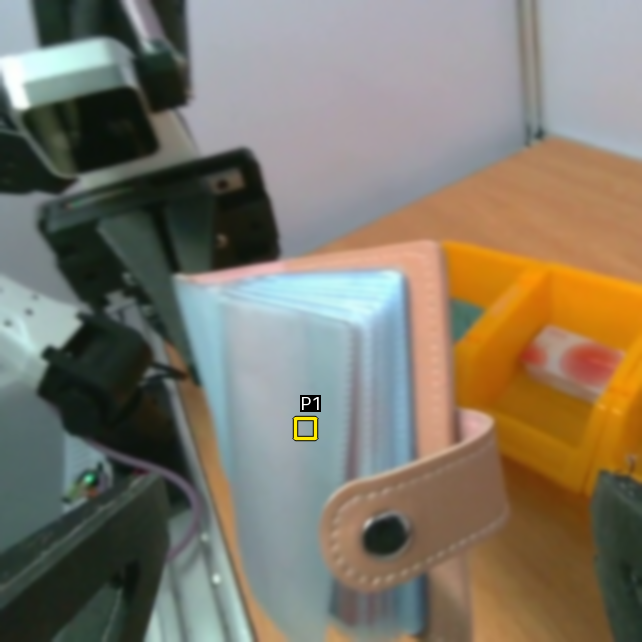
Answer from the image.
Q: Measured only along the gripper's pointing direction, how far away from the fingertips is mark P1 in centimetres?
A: 3.8
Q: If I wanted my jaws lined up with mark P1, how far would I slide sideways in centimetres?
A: left by 1.9
